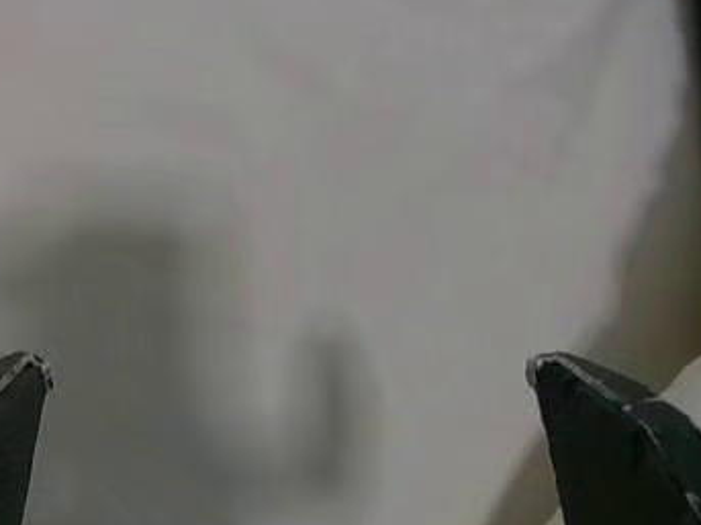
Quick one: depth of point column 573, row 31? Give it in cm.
28.0 cm

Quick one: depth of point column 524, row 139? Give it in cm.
26.3 cm

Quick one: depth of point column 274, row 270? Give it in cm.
22.5 cm

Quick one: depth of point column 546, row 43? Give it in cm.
27.5 cm

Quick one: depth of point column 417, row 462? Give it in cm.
22.2 cm

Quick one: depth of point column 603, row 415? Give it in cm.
9.9 cm

